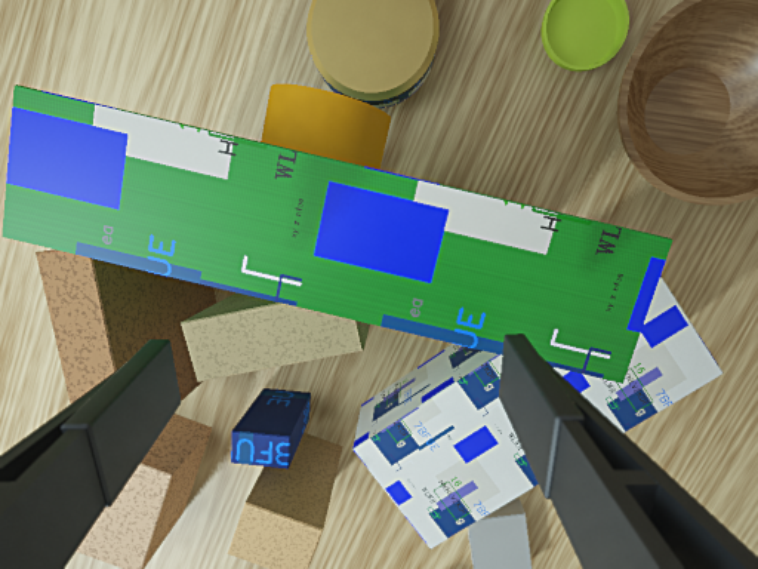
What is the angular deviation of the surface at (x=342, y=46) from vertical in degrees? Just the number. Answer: 90
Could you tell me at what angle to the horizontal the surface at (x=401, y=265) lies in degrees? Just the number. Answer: 0
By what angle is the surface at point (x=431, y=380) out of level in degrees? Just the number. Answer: 90
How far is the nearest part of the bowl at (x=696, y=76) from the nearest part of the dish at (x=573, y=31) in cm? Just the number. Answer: 1.8
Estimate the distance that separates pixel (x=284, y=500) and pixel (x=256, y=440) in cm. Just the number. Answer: 4.1
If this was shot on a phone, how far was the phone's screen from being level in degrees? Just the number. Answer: 10
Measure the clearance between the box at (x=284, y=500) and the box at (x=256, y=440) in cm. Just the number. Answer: 0.7
